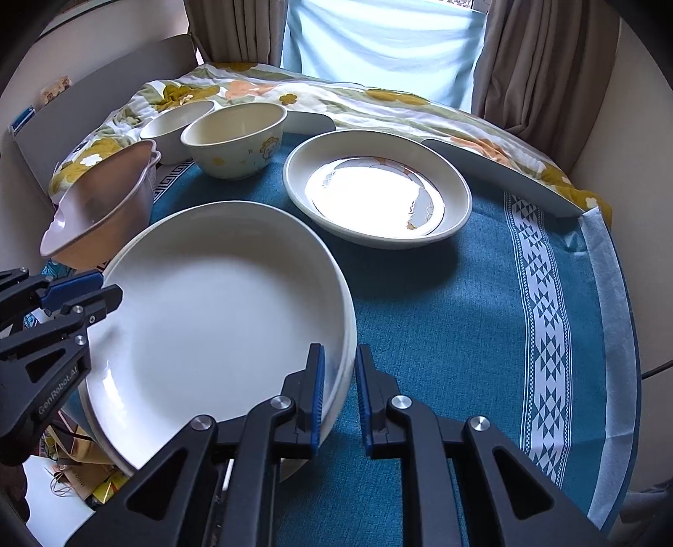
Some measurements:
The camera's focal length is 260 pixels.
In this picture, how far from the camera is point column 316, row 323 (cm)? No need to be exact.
roughly 14 cm
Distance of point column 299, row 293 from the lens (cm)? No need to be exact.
roughly 15 cm
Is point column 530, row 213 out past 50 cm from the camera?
nope
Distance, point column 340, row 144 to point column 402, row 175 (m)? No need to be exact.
roughly 0.08 m
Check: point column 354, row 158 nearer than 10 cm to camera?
nope
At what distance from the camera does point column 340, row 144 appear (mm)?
roughly 254 mm
